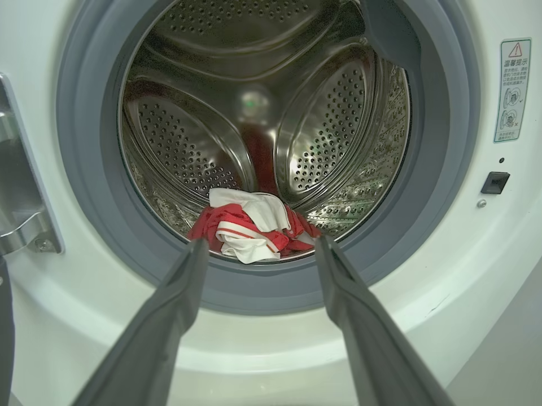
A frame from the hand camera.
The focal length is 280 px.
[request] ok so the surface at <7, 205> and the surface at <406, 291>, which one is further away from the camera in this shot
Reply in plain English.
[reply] The surface at <406, 291> is further away.
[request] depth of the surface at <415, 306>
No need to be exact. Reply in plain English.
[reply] Close to 30 centimeters.
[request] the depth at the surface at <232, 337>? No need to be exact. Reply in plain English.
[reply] Looks like 30 centimeters.
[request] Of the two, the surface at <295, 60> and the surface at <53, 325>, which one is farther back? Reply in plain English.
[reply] I think the surface at <295, 60>.
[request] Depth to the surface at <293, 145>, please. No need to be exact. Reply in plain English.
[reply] Looks like 52 centimeters.
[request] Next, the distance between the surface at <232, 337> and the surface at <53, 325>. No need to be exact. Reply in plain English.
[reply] 16 centimeters or so.
